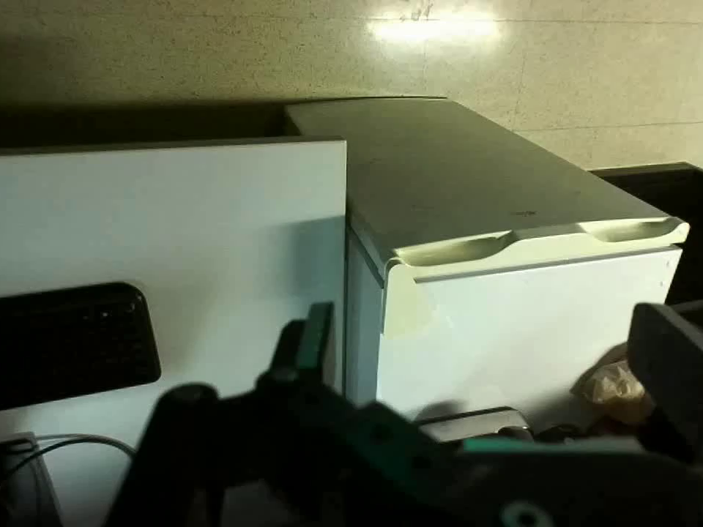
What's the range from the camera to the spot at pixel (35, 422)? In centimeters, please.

87.1 centimeters

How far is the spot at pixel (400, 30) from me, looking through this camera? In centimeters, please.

139.9 centimeters

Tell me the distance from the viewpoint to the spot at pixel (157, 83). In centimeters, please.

132.6 centimeters

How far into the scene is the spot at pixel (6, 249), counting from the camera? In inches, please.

28.1 inches

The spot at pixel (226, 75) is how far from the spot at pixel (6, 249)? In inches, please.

31.2 inches

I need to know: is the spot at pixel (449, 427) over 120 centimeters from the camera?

no

